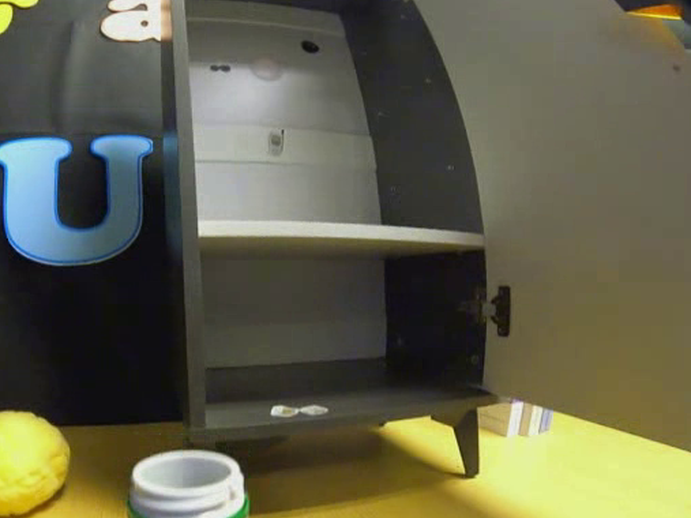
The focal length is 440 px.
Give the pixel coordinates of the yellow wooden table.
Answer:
(578, 514)

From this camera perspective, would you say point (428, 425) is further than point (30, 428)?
Yes

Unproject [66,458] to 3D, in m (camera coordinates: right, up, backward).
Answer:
(-0.315, -0.264, -0.379)

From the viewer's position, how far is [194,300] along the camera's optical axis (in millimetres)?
357

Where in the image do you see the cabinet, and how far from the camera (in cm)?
(326,241), 45.6 cm

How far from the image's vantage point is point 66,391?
2.051ft

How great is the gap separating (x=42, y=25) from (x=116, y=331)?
2.740 ft

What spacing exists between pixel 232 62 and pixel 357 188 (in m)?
0.341

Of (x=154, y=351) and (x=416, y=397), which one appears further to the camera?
(x=154, y=351)

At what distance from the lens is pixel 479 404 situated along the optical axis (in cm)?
47.7

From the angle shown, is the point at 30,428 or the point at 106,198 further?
the point at 106,198

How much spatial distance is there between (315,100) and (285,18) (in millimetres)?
235

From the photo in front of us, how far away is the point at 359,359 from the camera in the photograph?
2.290ft

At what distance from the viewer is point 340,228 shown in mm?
428

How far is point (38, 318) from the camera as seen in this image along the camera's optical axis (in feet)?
2.025

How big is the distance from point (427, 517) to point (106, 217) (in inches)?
29.03

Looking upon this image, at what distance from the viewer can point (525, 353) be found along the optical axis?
1.451 feet

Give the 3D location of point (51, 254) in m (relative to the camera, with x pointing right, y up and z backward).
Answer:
(-0.508, 0.029, -0.642)

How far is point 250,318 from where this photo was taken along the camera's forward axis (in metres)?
0.628
